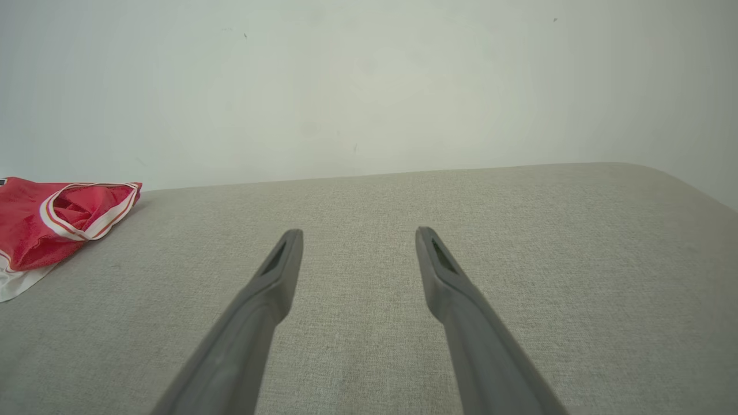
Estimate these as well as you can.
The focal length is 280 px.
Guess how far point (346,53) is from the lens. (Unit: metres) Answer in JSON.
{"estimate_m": 0.540}

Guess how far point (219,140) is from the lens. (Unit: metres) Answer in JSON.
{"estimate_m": 0.668}

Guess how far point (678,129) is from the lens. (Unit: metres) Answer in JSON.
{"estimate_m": 0.526}

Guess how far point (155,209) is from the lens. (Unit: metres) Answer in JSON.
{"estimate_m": 0.454}

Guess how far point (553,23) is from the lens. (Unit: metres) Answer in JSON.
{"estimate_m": 0.474}

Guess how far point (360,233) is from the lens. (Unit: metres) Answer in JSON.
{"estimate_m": 0.313}

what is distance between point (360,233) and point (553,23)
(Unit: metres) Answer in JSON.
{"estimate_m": 0.516}

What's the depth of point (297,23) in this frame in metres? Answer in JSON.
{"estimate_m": 0.524}

